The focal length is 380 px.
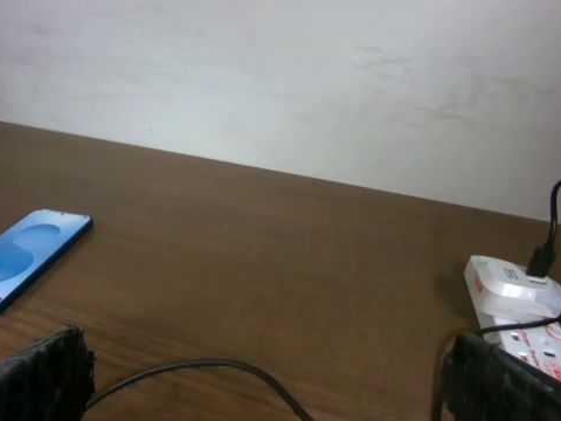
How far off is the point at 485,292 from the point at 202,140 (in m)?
0.48

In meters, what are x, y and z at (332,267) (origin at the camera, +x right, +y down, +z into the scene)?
(0.058, 0.063, 0.425)

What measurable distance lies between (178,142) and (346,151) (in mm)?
289

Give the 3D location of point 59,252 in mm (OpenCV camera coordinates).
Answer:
(-226, 42, 379)

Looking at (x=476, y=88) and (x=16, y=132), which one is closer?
(x=476, y=88)

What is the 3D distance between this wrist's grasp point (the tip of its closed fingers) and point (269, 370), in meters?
0.22

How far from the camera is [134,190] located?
1.739 ft

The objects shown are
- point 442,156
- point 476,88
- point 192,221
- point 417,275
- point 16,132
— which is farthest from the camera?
point 16,132

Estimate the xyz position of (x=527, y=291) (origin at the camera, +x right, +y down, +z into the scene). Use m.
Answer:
(0.213, 0.070, 0.330)

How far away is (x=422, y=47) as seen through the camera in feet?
1.71

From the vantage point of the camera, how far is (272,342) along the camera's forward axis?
0.32m

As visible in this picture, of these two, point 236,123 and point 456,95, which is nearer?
point 456,95

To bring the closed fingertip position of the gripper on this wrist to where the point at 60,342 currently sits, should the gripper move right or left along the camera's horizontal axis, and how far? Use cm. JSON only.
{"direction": "left", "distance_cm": 4.6}

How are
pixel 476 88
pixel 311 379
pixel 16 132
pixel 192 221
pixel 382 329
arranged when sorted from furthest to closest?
pixel 16 132 → pixel 476 88 → pixel 192 221 → pixel 382 329 → pixel 311 379

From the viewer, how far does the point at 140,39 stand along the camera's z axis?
1.934 feet

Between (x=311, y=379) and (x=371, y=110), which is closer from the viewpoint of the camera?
(x=311, y=379)

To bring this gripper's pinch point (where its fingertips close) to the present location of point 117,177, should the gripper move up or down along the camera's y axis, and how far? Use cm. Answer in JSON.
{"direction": "up", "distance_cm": 8.4}

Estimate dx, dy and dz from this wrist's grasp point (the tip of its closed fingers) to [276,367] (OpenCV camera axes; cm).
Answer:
(-0.1, 8.9, 20.4)

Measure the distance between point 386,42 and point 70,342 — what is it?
0.55m

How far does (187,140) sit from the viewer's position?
2.141 feet

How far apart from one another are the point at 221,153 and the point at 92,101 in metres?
0.25

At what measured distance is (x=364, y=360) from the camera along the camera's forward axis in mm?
315

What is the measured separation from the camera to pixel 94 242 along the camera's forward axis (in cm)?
41.2

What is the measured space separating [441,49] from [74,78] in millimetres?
589

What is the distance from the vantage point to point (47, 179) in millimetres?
528

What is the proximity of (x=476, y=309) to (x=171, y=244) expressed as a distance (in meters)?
0.32

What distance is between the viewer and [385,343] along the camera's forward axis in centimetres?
33.5
